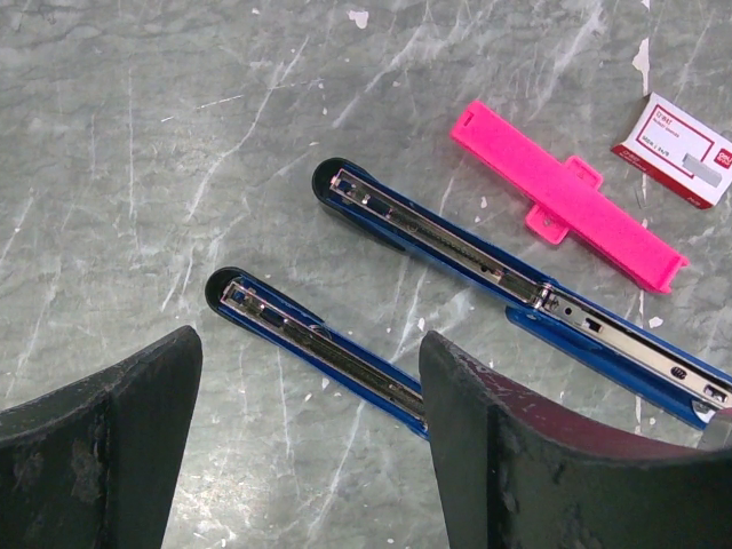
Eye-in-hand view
> Work out how far the spot at pixel (335, 400) is from the spot at pixel (144, 82). Measure in inches.
Roughly 9 inches.
> Give me the range from the camera to the spot at pixel (358, 175). Measure in inches.
Looks like 11 inches.
> The spot at pixel (503, 361) and the spot at pixel (358, 175): distance (inches)?
Roughly 6 inches in a straight line.
> What depth would a depth sensor at the camera report for the spot at pixel (503, 361) (inches)?
Looks like 12 inches.
> Let me know the depth of the spot at pixel (130, 518). Measure in inches.
Somewhere near 4 inches.
> Work out how far the spot at pixel (144, 82) is from the camera's viewpoint. Measure in inches.
I'd estimate 11 inches.
